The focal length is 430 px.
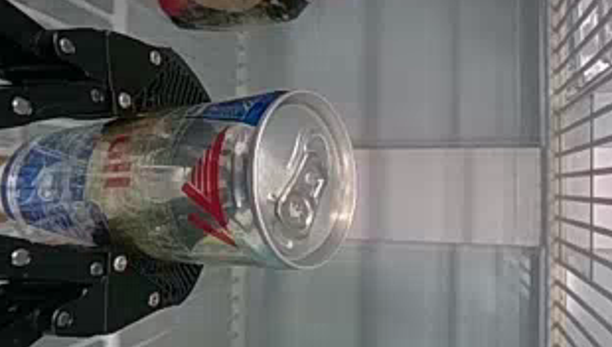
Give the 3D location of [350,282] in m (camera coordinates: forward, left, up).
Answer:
(0.412, -0.044, -0.107)

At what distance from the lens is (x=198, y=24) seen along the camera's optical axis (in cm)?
30.0

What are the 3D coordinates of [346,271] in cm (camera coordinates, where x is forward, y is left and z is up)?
(41.4, -4.0, -9.5)

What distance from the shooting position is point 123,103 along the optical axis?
0.136 metres

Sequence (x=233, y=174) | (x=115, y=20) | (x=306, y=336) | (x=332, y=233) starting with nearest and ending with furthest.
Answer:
1. (x=233, y=174)
2. (x=332, y=233)
3. (x=115, y=20)
4. (x=306, y=336)

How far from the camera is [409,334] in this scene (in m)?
0.394

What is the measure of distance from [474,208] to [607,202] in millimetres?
140

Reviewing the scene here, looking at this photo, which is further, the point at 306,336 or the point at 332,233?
the point at 306,336

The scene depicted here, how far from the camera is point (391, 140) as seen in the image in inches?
15.82

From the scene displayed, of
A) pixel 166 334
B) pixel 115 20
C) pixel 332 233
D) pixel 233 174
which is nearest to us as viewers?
pixel 233 174

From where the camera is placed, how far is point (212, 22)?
0.297m

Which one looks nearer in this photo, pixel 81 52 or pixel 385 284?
pixel 81 52

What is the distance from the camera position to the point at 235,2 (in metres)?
0.277

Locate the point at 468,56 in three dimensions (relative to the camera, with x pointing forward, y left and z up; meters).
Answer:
(0.379, -0.148, 0.107)

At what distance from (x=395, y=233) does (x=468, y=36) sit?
0.628ft

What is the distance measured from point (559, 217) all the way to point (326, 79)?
0.242 metres

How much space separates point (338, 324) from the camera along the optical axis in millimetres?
416

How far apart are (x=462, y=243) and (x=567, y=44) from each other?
0.182 metres

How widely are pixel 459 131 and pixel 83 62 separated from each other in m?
0.327

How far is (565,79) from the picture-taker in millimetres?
323

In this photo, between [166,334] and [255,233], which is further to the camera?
[166,334]

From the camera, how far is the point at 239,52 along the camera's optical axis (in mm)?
422

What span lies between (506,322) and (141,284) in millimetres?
339
